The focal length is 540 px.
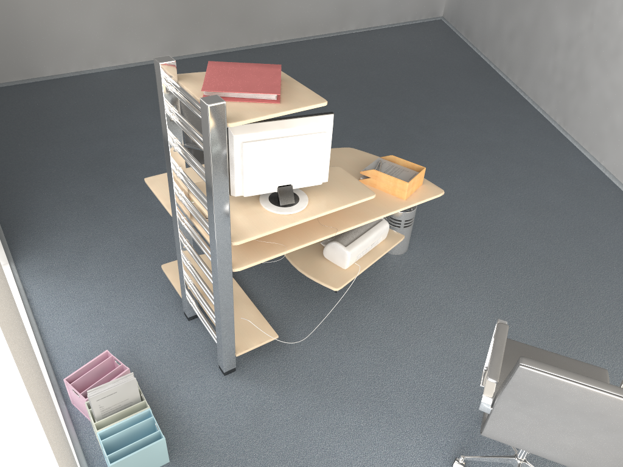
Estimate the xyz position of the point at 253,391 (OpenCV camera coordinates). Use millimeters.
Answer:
(-307, 837, 2848)

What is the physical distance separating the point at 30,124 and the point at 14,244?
72.7 inches

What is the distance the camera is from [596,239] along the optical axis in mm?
4134

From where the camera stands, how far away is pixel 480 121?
5698mm

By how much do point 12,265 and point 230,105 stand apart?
7.14 ft

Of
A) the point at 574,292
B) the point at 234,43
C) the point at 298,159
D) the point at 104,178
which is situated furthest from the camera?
the point at 234,43

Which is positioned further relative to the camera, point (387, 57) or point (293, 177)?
point (387, 57)

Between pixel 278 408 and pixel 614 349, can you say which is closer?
pixel 278 408

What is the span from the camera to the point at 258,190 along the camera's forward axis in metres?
2.62

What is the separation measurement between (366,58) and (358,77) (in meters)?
0.71

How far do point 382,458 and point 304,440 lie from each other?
387 millimetres

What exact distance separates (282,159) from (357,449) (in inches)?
57.1

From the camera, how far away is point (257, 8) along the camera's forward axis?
22.5 ft

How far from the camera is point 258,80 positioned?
7.49ft

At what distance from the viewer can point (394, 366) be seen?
304 cm

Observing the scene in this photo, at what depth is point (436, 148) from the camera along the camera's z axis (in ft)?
16.9

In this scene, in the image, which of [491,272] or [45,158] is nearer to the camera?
[491,272]

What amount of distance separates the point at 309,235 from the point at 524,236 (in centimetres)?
212

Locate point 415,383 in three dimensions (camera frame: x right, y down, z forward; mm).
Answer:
(568, 824, 2952)

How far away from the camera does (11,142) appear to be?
15.6ft

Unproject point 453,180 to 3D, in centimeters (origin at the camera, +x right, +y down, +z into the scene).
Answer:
(124, -46, 470)

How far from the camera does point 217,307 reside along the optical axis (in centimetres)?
264

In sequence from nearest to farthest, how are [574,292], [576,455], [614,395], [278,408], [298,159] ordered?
[614,395]
[576,455]
[298,159]
[278,408]
[574,292]
